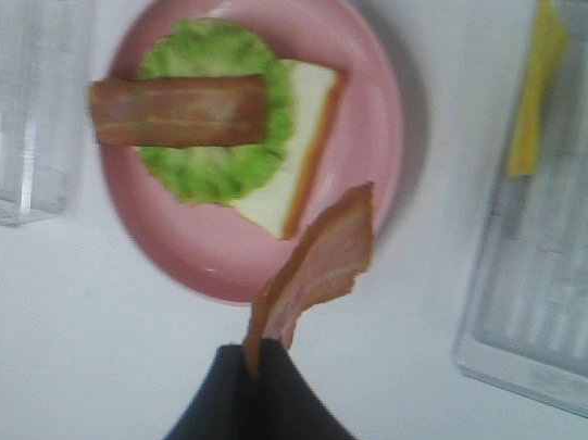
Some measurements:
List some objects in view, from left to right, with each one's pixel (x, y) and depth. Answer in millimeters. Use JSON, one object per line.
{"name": "green lettuce leaf", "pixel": [204, 47], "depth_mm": 337}
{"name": "pink plate", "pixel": [212, 251], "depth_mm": 375}
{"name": "white bread slice", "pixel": [277, 205], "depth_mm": 335}
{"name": "clear plastic tray", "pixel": [525, 330], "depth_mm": 308}
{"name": "yellow plastic object", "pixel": [550, 38], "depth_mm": 246}

